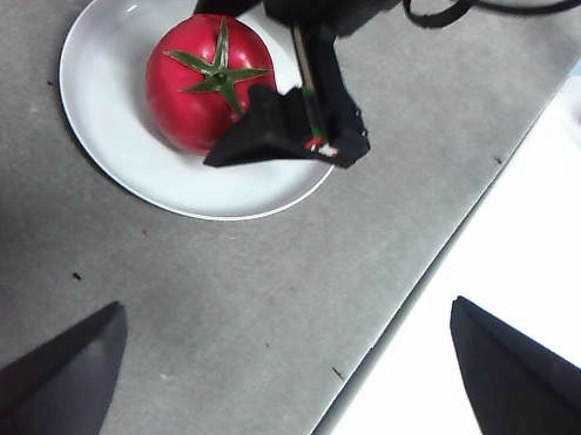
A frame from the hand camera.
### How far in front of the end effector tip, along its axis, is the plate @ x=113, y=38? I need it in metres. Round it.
0.25 m.

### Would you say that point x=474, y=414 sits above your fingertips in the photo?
No.

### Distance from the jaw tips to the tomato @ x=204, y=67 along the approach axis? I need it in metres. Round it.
0.19 m.

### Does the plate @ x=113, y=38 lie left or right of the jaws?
Left.

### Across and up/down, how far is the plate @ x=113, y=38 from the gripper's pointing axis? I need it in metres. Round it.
Left: 0.12 m, up: 0.04 m.

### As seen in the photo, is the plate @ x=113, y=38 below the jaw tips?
No.

